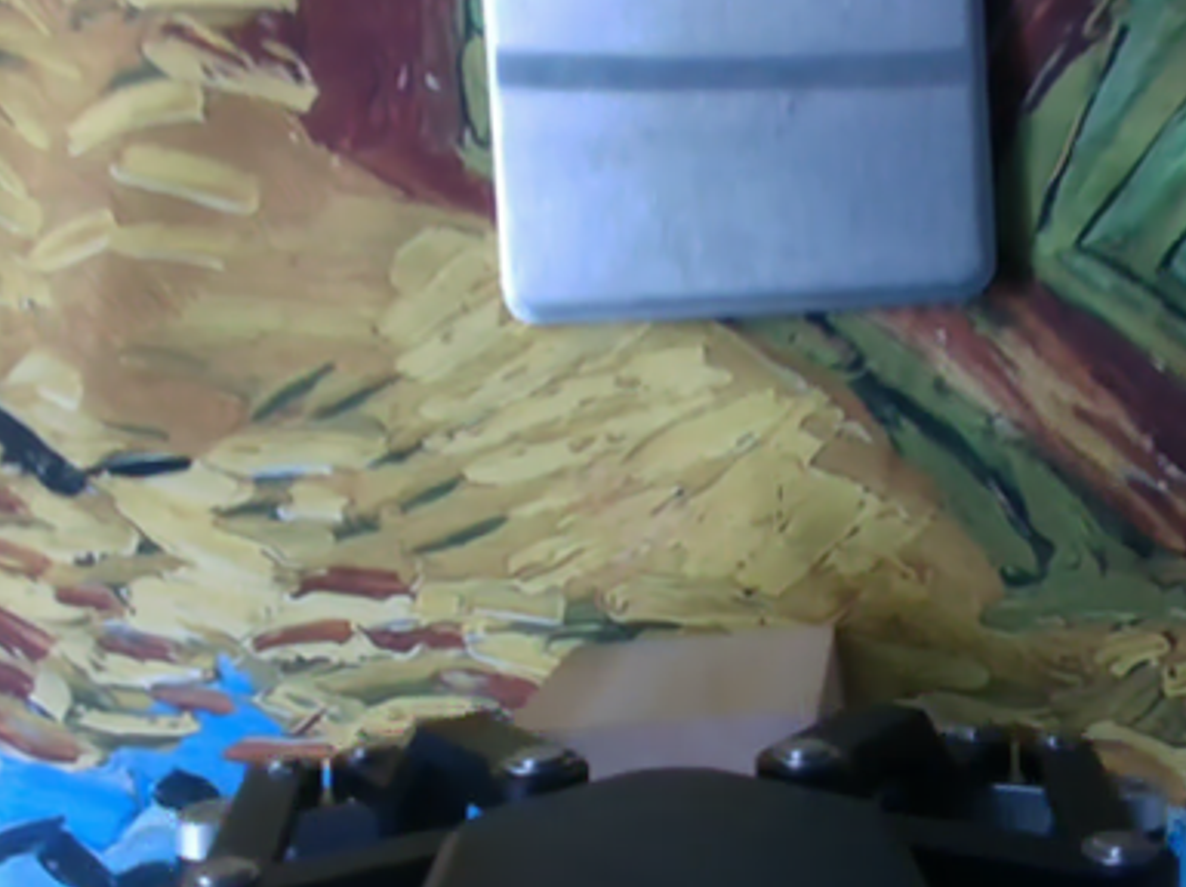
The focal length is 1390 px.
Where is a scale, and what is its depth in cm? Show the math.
Position in the image: (737, 53)
Edges: (491, 62), (980, 38)
Size in the image = sqrt((980 - 491)**2 + (62 - 38)**2) = 490 px
Real size ~ 9.9 cm
Distance = focal length * real size / size in the image = 1390 * 9.9 / 490 = 28.1 cm
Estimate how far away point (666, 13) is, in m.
0.280
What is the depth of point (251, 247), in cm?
30.6
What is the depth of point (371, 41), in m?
0.301
